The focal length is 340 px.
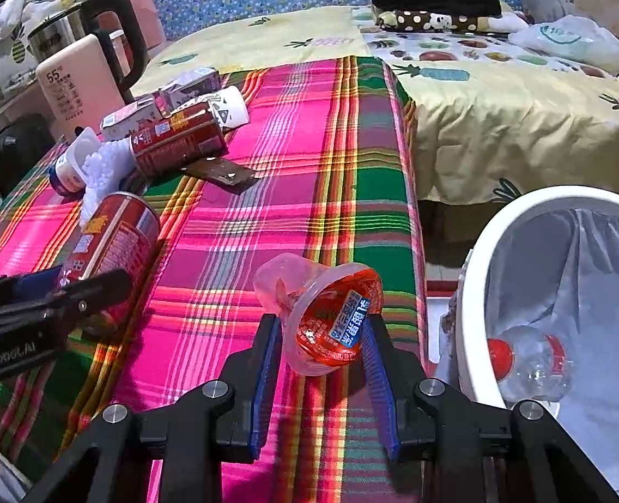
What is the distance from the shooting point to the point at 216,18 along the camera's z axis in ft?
3.952

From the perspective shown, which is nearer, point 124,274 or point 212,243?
point 124,274

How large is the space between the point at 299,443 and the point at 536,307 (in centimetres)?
26.9

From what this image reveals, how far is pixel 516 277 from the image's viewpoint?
236 mm

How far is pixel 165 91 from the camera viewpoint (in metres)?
0.336

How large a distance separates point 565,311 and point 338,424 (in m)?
0.266

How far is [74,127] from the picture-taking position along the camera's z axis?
16.44 inches

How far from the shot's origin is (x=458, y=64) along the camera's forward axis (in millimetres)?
602

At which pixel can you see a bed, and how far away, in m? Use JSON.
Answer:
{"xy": [544, 121], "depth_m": 0.455}

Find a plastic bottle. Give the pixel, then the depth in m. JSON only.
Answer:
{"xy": [527, 361], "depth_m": 0.196}

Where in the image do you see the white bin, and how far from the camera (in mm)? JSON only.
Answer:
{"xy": [478, 274], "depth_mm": 166}

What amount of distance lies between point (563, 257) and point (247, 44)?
1.066 metres

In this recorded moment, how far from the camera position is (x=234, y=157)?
0.969ft

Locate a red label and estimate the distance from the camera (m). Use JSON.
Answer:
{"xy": [326, 317], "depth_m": 0.120}

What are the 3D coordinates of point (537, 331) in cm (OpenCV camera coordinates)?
(17.5, 6.3, 21.1)

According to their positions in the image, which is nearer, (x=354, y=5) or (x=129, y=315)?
(x=129, y=315)

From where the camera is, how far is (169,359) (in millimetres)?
168

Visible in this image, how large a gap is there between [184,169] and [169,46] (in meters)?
1.301

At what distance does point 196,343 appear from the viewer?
0.174 m

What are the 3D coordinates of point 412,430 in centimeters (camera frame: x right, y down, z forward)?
(2.3, 4.0, 6.5)

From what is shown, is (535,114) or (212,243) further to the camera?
(535,114)
